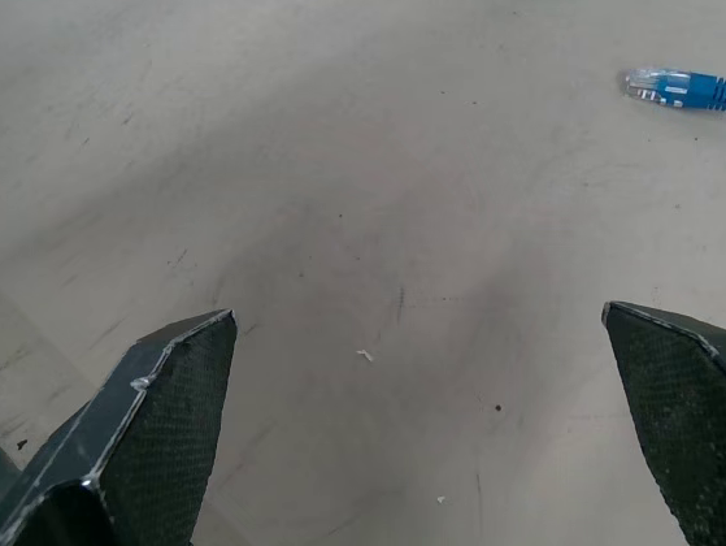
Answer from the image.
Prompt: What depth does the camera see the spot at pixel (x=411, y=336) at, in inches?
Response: 5.2 inches

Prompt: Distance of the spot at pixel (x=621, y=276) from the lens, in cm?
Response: 14.2 centimeters

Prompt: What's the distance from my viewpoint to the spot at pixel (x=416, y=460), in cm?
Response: 11.6 centimeters

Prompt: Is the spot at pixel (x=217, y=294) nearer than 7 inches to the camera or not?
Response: yep

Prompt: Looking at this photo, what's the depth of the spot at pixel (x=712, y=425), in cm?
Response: 6.8 centimeters

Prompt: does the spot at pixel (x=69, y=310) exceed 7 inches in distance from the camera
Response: nope

